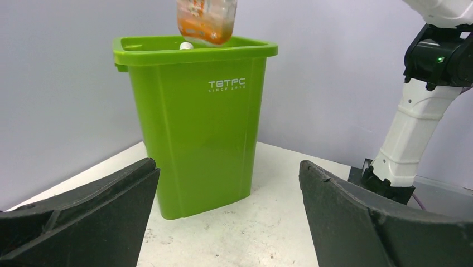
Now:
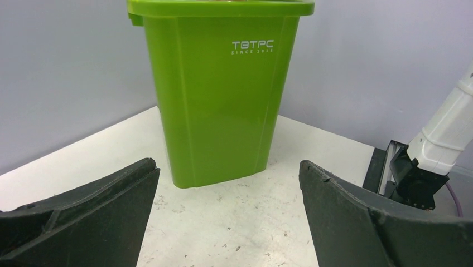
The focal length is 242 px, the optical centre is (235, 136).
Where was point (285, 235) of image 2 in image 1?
[272, 257]
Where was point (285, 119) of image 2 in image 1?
[265, 145]
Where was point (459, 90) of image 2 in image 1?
[403, 114]
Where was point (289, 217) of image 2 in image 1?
[274, 240]
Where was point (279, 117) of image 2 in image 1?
[258, 144]
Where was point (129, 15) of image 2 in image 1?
[116, 65]
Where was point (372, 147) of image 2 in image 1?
[348, 166]
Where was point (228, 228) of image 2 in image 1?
[217, 255]
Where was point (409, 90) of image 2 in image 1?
[374, 112]
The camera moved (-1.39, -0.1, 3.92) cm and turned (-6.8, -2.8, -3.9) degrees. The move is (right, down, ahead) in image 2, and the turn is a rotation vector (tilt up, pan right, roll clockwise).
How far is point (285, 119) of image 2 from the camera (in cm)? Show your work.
Same point in image 1: (265, 145)
Lens distortion: small
With the camera's turn undone = (265, 145) rotated by (6.8, 2.8, 3.9) degrees = (277, 119)
Parallax in x = 277 - 285 = -8 px, too small to triangulate
Depth by eye ≈ 83.5 cm
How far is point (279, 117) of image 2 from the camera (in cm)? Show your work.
Same point in image 1: (258, 144)
Lens distortion: small
With the camera's turn undone = (258, 144) rotated by (6.8, 2.8, 3.9) degrees = (270, 117)
Parallax in x = 270 - 279 = -9 px, too small to triangulate
Depth by eye ≈ 84.3 cm
